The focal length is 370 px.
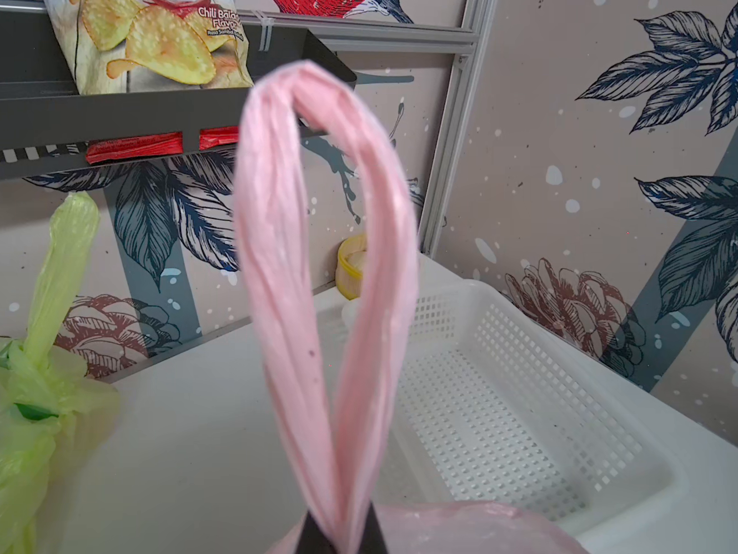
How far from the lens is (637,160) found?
2.071 ft

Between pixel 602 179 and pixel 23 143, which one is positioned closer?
pixel 23 143

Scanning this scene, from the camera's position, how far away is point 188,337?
613 millimetres

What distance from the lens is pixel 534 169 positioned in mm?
743

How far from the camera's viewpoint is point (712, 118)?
0.559 metres

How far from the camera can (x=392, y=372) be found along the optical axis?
0.066m

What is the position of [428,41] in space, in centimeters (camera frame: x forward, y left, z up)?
(64.5, -9.8, 37.1)

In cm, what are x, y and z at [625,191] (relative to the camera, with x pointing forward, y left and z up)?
(65.4, -41.3, 12.9)

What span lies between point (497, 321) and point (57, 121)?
57.7cm

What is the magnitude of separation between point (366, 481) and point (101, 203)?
0.530 meters

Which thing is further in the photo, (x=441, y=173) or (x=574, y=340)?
(x=441, y=173)

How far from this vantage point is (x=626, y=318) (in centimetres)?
71.1

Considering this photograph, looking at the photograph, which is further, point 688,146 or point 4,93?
point 688,146

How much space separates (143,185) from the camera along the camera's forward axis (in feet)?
1.570

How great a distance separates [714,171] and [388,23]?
52.1 cm

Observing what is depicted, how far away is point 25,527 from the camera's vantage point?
0.270 metres

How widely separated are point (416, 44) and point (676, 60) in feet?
1.191

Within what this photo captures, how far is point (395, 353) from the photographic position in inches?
2.65

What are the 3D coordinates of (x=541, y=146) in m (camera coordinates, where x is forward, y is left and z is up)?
(0.723, -0.312, 0.223)

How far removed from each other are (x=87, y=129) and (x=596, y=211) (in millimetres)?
740

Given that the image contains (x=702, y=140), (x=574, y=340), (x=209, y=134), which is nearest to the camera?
(x=209, y=134)

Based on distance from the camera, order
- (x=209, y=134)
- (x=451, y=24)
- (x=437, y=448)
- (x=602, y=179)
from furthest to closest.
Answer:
1. (x=451, y=24)
2. (x=602, y=179)
3. (x=437, y=448)
4. (x=209, y=134)

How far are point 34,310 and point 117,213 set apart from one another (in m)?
0.233
